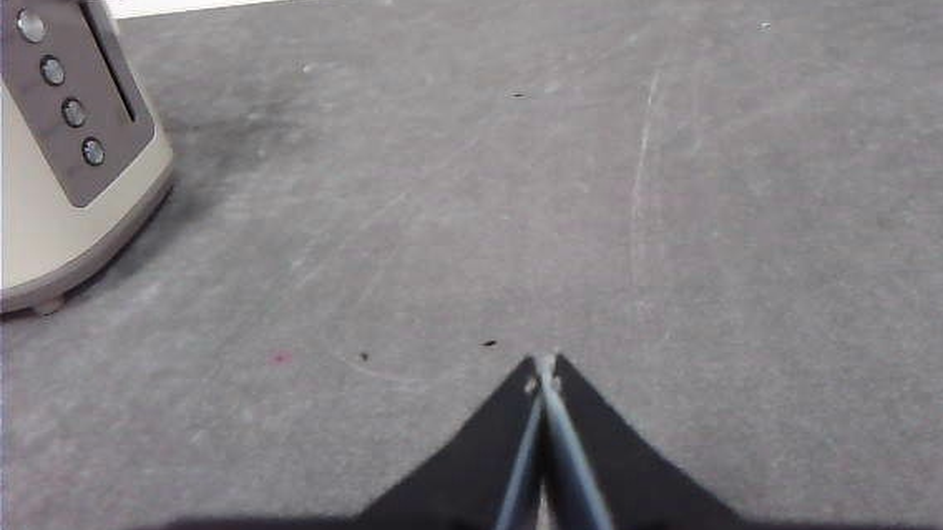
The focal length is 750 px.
Relative to the gripper, the toaster is on the left.
Counting only the direction the gripper points, the toaster is ahead of the jaw tips by 24.2 centimeters.
